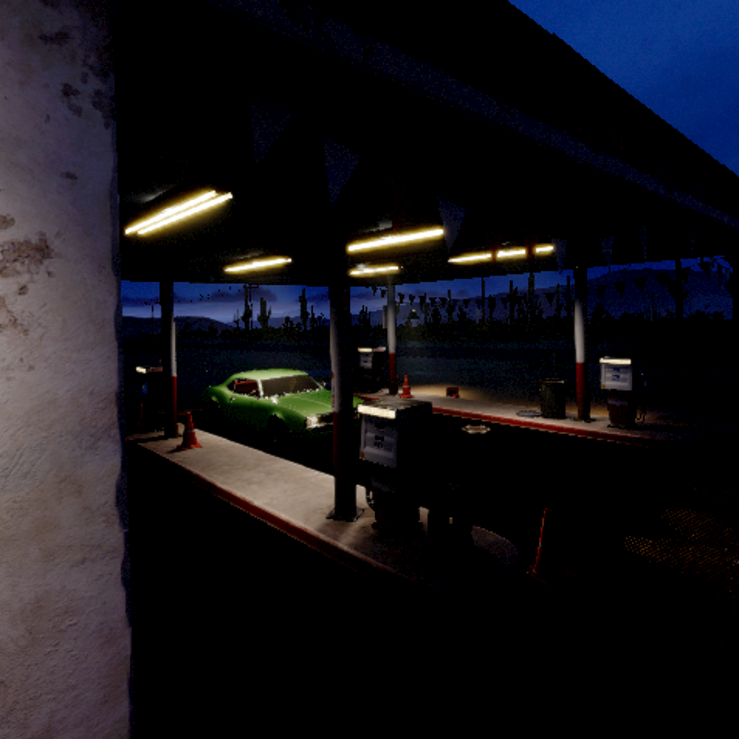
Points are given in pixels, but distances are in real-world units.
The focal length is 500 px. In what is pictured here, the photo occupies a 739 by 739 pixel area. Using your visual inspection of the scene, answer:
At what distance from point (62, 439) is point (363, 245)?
25.5 feet

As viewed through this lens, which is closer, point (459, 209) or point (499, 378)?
point (459, 209)

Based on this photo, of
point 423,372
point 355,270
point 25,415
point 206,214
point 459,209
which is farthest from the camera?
point 423,372

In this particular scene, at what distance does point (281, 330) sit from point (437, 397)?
64.9m

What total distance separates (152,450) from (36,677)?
943cm

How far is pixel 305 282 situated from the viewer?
1808 cm

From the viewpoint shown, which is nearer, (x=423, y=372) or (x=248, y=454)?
(x=248, y=454)

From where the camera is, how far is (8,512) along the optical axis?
1508 millimetres

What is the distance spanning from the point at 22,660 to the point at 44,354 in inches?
35.5

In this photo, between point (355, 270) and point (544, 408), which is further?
point (355, 270)

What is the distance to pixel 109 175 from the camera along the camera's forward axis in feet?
5.22

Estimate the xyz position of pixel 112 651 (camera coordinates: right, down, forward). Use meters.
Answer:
(-0.84, 0.91, 1.74)

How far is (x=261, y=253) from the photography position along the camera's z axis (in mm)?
11112

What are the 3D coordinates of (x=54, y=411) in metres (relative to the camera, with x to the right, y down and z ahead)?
(-0.96, 0.12, 1.56)

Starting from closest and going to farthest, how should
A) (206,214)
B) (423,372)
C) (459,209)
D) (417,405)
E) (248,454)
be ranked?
(459,209), (417,405), (206,214), (248,454), (423,372)

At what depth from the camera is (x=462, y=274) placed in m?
16.6

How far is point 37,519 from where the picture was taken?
61.4 inches

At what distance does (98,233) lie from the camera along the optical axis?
159 cm

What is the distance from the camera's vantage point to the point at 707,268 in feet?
37.2

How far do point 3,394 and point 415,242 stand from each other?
9.22 m

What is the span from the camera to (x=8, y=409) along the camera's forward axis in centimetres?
148

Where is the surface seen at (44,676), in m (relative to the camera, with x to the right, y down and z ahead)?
(-0.98, 0.91, 1.62)

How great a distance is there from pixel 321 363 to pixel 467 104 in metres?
27.4
